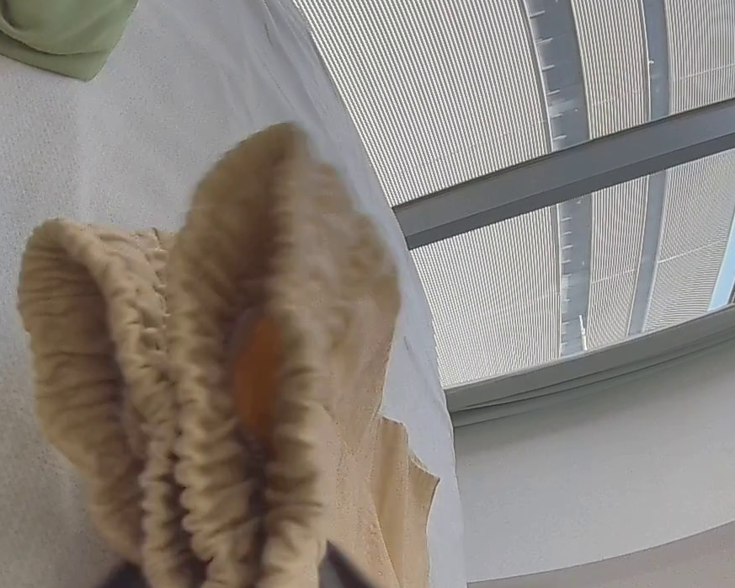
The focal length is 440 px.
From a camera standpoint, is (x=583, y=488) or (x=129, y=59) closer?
(x=129, y=59)

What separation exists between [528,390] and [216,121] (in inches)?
80.81

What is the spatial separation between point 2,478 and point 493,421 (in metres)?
2.255

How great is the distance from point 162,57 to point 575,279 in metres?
1.830

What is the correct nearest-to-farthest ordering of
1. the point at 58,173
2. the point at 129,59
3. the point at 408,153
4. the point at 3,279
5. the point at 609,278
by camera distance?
the point at 3,279 < the point at 58,173 < the point at 129,59 < the point at 408,153 < the point at 609,278

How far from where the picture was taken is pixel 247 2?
1.268 ft

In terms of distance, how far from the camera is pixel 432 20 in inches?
43.26

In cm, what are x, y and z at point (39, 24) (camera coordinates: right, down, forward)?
(-8.9, -8.3, 9.1)

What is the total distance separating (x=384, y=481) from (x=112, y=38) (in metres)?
0.301

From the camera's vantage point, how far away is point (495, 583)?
5.907 ft

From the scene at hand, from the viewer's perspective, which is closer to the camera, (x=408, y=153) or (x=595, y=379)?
(x=408, y=153)

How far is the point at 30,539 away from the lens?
0.067 metres

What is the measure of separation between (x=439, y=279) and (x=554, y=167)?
558 millimetres

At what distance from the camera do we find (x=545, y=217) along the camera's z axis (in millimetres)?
1543

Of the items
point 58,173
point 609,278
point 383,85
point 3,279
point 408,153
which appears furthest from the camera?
point 609,278

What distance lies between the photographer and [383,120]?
130.9cm

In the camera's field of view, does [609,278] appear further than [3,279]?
Yes

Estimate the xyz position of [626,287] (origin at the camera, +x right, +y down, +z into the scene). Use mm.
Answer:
(1111, -33, 1829)

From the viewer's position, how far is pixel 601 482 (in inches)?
72.44

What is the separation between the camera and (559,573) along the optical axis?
1.757 meters

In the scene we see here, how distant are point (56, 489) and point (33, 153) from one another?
3.71 inches

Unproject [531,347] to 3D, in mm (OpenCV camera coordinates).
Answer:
(751, 232, 2013)

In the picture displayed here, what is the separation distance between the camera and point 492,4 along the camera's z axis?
3.560 feet
